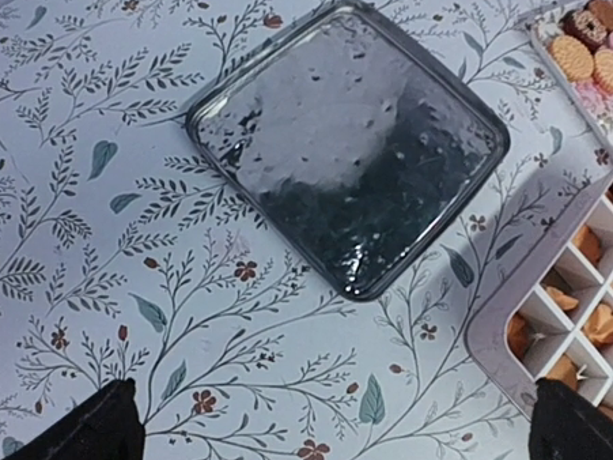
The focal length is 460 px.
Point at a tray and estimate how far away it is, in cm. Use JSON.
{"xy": [352, 139], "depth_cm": 33.3}
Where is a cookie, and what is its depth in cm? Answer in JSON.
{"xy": [570, 53], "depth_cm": 38.0}
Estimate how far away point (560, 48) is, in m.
0.381
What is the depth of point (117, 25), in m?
0.347
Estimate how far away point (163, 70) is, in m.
0.337
